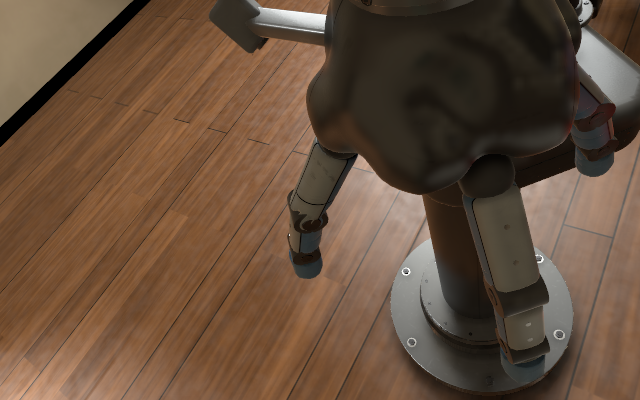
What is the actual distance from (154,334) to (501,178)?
160.9cm

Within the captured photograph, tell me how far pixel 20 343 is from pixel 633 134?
6.727 ft

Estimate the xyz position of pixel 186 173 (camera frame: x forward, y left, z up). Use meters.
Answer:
(1.966, 0.604, 0.120)

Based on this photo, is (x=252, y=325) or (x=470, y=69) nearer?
(x=470, y=69)

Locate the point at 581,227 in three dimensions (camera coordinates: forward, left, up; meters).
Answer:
(1.291, -0.777, -0.082)

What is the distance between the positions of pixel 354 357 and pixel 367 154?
48.56 inches

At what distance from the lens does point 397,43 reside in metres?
0.122

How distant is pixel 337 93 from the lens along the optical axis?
0.457ft

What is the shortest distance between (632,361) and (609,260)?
27.4cm

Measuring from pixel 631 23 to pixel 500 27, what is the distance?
6.660 feet

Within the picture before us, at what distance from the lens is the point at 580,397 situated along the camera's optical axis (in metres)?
1.061

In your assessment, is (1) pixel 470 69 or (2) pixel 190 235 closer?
(1) pixel 470 69

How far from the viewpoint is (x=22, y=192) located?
2.277m

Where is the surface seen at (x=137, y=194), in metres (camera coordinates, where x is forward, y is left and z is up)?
(1.988, 0.835, 0.025)

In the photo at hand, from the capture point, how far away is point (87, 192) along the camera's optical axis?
210.9 cm

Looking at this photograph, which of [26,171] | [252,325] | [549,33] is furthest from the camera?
[26,171]

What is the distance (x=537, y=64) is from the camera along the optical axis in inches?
4.80

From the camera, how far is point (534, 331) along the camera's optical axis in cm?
17.2

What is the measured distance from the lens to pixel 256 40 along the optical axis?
0.196m

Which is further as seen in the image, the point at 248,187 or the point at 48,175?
the point at 48,175

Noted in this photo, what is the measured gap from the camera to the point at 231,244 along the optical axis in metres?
1.658

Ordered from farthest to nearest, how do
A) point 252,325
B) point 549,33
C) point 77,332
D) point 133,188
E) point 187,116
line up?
point 187,116 > point 133,188 > point 77,332 > point 252,325 > point 549,33

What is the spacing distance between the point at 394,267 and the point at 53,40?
2.792m
